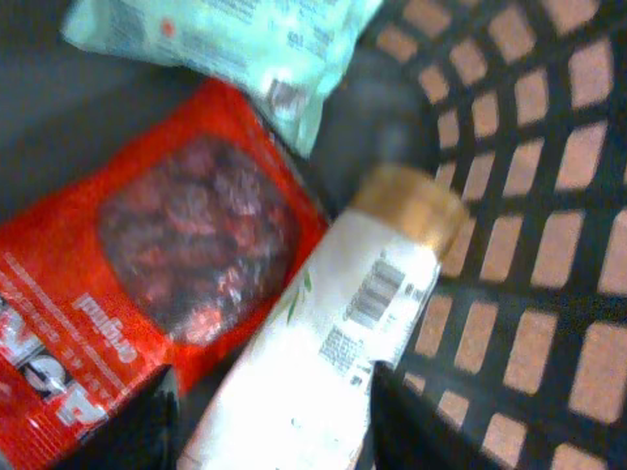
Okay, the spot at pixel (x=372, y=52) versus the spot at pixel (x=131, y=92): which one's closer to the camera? The spot at pixel (x=131, y=92)
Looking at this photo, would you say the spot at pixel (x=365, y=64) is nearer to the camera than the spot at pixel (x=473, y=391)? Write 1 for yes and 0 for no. 0
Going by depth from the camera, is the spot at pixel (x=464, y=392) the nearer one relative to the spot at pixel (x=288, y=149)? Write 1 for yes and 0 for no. 1
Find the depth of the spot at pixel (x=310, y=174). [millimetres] ~214 mm
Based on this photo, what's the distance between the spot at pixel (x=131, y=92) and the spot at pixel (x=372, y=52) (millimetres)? ~121 mm
